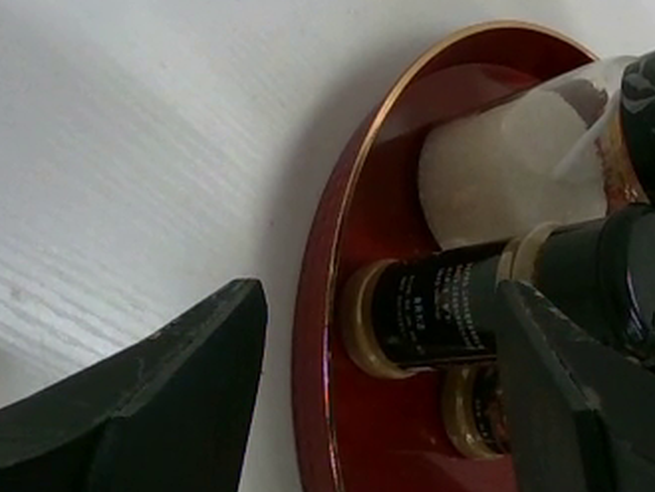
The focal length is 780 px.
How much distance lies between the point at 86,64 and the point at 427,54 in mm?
116

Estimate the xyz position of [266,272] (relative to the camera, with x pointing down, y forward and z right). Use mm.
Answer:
(8, 244, -18)

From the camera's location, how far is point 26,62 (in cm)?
20.5

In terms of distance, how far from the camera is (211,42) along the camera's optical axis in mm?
245

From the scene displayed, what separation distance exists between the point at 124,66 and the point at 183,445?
0.147 metres

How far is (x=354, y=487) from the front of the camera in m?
0.248

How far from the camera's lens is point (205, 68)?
0.791 feet

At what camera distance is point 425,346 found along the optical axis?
23.1cm

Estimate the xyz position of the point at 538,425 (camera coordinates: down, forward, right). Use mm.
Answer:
(25, 106, 29)

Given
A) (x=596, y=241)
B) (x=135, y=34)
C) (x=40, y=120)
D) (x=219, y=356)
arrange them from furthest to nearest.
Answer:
(x=135, y=34), (x=40, y=120), (x=596, y=241), (x=219, y=356)

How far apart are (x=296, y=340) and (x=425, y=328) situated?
0.040m

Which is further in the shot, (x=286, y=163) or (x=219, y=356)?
(x=286, y=163)

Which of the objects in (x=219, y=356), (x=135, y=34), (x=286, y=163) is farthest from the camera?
(x=286, y=163)

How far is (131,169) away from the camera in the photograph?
22.0 cm

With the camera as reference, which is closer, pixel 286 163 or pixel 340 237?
pixel 340 237

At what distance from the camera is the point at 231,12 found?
25.1cm

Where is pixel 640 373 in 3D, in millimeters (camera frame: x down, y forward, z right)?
(16, 93, 39)

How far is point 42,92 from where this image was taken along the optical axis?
0.207m

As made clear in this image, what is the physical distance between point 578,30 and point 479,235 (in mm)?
196

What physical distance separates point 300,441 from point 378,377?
0.036 metres

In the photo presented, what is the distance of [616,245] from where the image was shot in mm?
181

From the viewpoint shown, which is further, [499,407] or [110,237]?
[499,407]

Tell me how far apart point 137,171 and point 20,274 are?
0.043 m
